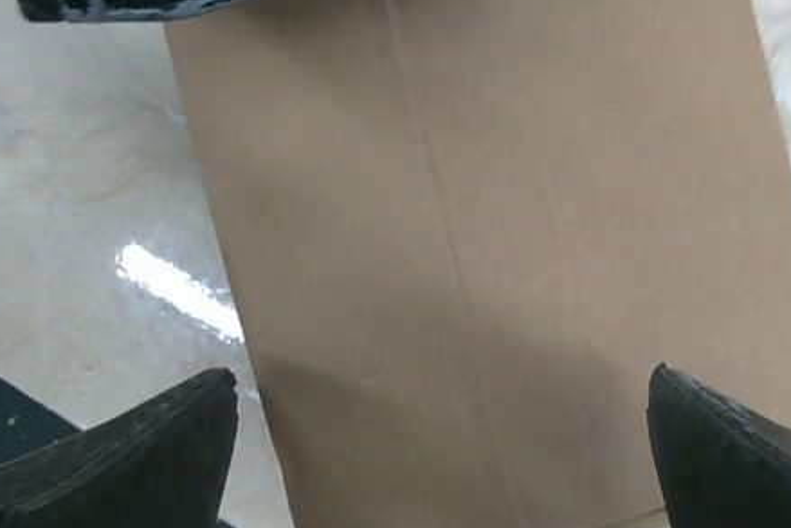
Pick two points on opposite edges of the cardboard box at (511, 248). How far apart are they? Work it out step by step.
Actual size ~ 13.5 cm
Edges: (242, 320), (789, 174)
Size in the image = sqrt((789 - 242)**2 + (320 - 174)**2) = 566 px
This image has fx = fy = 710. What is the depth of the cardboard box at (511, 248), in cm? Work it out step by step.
Distance from the camera = focal length * actual size / size in the image = 710 * 13.5 / 566 = 16.9 cm
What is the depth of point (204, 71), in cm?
16.1
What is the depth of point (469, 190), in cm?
16.6
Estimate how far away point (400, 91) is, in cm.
16.5
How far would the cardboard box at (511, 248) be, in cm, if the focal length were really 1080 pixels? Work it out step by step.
Distance from the camera = focal length * actual size / size in the image = 1080 * 13.5 / 566 = 25.8 cm
